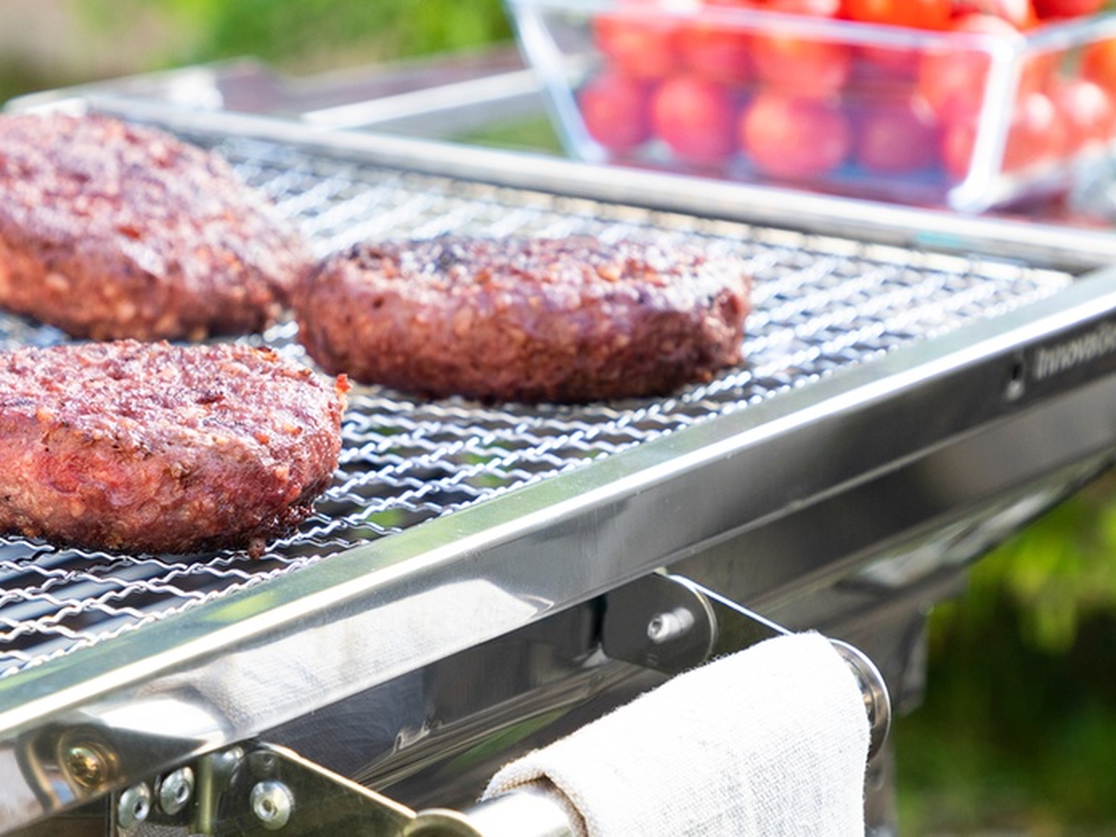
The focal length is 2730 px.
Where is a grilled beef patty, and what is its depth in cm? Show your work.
Position in the image: (524, 318)
Opposite edges: (299, 315), (745, 315)
Apparent size = 745 − 299 = 446 px
Physical size ≈ 10.3 cm
Depth = focal length × physical size / apparent size = 2730 × 10.3 / 446 = 63.0 cm
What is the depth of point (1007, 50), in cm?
78.1
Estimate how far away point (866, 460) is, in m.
0.596
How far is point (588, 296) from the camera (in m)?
0.631
